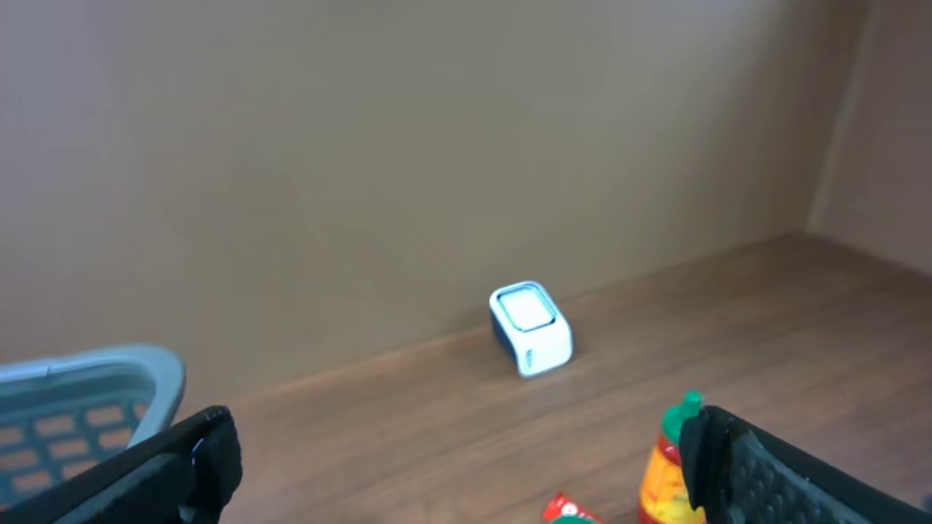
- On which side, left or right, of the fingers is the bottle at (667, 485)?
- Right
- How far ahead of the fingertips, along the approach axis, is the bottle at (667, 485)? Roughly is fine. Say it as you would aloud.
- Nine inches
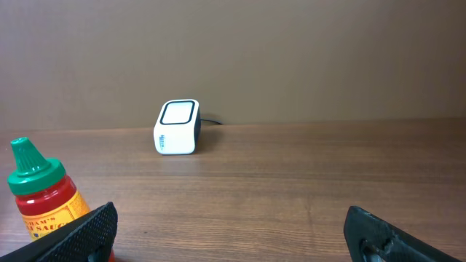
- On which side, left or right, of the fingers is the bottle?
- Left
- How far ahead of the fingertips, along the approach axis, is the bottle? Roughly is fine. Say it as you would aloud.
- Three inches
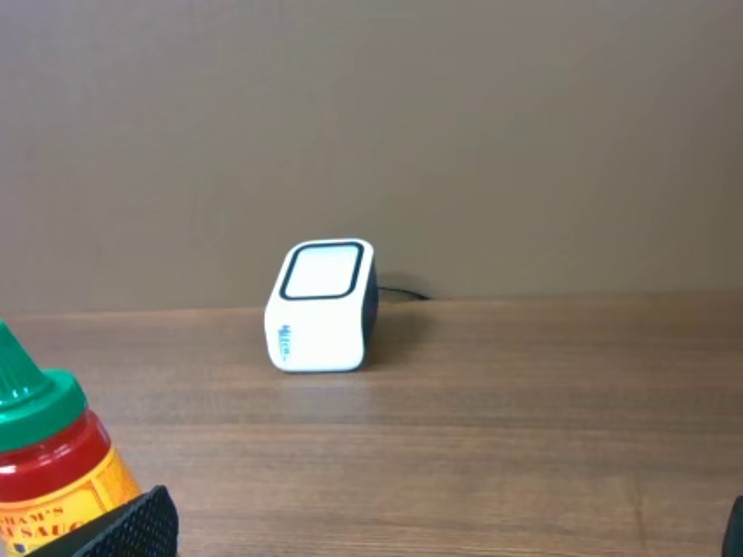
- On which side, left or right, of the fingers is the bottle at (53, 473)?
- Left
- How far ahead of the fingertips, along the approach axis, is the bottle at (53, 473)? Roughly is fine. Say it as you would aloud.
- Four inches
